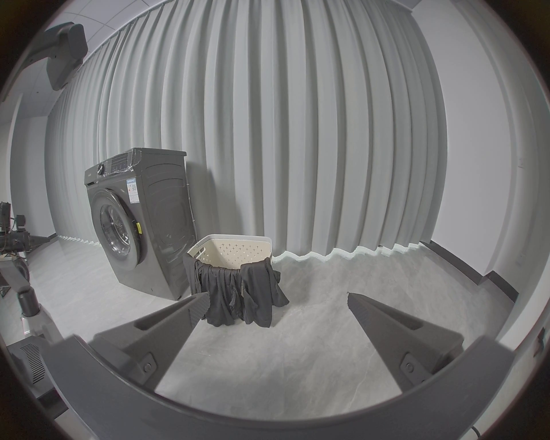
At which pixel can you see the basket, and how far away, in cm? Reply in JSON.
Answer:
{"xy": [234, 249], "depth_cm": 81.9}

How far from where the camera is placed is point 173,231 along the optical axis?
2.448ft

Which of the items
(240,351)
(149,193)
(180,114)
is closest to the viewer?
(240,351)

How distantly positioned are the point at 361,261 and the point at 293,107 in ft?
4.20

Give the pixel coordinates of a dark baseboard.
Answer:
[469, 269]

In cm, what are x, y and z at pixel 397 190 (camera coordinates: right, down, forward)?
(100.3, -23.9, 100.5)

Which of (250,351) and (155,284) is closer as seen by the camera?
(250,351)

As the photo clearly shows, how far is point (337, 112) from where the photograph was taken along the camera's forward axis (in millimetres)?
824

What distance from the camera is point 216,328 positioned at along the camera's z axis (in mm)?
602

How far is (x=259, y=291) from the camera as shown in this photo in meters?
0.55

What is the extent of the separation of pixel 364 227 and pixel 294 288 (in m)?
0.80

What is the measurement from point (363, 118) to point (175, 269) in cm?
157.3

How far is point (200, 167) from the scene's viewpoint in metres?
1.00

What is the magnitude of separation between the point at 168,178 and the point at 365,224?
57.24 inches

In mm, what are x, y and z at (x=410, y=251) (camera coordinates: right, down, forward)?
(1351, 314, 1157)

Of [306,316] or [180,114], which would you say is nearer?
[306,316]

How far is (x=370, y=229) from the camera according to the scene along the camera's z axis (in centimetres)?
114.3

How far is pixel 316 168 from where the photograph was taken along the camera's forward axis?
1015mm

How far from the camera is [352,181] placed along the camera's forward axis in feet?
3.37
